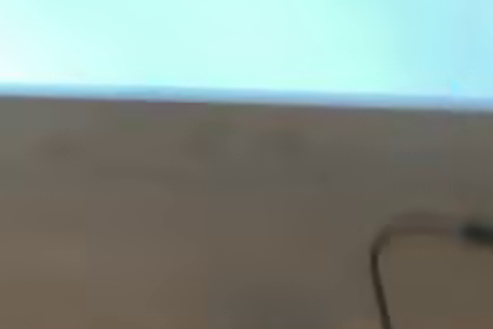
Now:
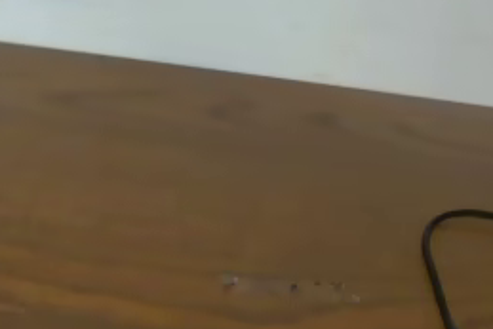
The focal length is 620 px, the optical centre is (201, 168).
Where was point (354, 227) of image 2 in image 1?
[315, 249]
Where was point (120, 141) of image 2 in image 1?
[111, 187]
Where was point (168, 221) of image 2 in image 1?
[156, 263]
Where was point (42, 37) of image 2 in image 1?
[32, 84]
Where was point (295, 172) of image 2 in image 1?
[264, 199]
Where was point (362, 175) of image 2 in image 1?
[322, 196]
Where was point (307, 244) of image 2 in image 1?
[274, 271]
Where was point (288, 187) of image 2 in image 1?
[257, 216]
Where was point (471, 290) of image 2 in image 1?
[411, 299]
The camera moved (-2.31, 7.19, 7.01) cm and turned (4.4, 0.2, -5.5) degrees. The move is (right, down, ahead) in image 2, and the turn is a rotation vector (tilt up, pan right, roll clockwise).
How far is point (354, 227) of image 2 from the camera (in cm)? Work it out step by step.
Same point in image 1: (315, 249)
Lens distortion: small
Without the rotation = (315, 249) rotated by (-4.4, -0.2, 5.5) degrees = (304, 309)
Parallax in y = 309 - 227 = 82 px
Pixels from centre = 309 - 168 = 141 px
Depth = (focal length * move down - pixels from centre * move ahead) / parallax = (620 * 7.19 - 141 * 7.01) / 82 = (4457.8 - 988.41) / 82 = 3469.39 / 82 = 42.3 cm
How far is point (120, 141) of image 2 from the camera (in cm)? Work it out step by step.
Same point in image 1: (111, 187)
Lens distortion: small
Without the rotation = (111, 187) rotated by (-4.4, -0.2, 5.5) degrees = (105, 226)
Parallax in y = 226 - 141 = 85 px
Pixels from centre = 226 - 168 = 58 px
Depth = (focal length * move down - pixels from centre * move ahead) / parallax = (620 * 7.19 - 58 * 7.01) / 85 = (4457.8 - 406.58) / 85 = 4051.22 / 85 = 47.7 cm
